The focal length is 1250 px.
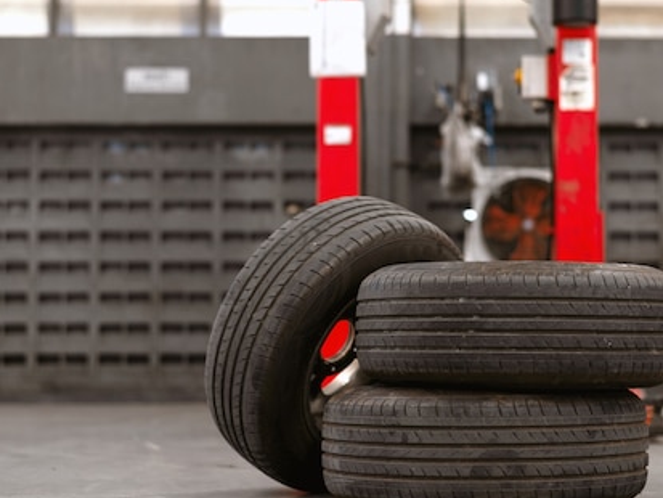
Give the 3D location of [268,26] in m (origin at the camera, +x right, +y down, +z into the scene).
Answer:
(-0.47, -1.66, 9.35)

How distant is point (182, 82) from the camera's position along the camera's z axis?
912 centimetres

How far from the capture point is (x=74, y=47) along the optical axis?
9.15 m

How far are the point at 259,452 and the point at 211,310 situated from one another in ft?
18.6

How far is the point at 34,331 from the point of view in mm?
9094

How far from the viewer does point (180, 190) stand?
9.20 m

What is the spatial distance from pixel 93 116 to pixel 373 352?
621 cm

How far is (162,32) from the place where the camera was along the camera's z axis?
9.35 metres

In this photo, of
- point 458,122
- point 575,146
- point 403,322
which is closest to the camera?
point 403,322

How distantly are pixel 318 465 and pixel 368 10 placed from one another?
3.30 m

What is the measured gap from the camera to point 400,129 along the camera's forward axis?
9092 millimetres

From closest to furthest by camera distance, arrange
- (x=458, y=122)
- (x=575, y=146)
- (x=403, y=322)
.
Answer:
(x=403, y=322) → (x=575, y=146) → (x=458, y=122)

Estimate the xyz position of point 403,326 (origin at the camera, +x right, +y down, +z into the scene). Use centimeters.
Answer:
(19, 20, 325)

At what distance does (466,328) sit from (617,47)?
21.5ft

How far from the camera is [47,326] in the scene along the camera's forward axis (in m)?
9.11

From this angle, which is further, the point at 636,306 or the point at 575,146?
the point at 575,146

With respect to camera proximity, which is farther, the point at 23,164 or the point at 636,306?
the point at 23,164

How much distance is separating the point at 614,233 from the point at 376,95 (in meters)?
2.05

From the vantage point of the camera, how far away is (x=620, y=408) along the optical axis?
329 centimetres

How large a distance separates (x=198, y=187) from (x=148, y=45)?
110 cm

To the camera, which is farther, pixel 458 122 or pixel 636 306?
pixel 458 122

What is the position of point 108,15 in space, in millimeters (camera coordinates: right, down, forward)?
(-1679, -1758, 9367)

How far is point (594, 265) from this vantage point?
3.28m
